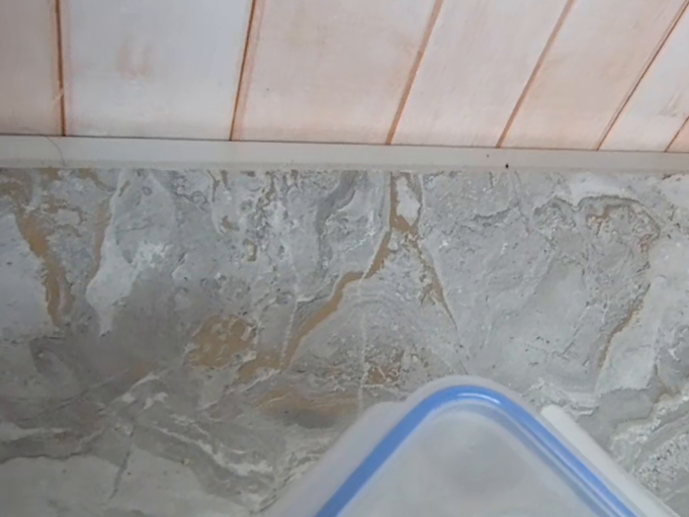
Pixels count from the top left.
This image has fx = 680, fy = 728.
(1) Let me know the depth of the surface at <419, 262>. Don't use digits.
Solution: twenty-nine centimetres
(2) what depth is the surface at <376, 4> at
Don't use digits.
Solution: thirty centimetres
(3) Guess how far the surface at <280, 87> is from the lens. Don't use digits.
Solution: thirty-one centimetres
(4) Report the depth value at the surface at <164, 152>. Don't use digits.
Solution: thirty centimetres
